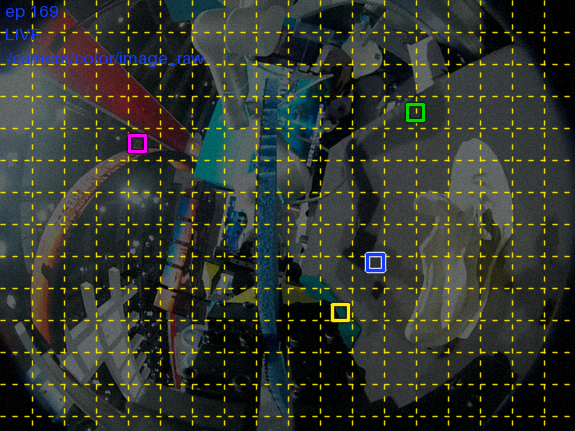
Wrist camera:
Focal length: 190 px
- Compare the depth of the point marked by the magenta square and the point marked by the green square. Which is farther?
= point marked by the magenta square
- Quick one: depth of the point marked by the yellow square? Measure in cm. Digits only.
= 45.1
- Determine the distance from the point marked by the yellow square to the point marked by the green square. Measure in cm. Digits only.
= 56.3
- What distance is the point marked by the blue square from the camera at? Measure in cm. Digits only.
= 41.8
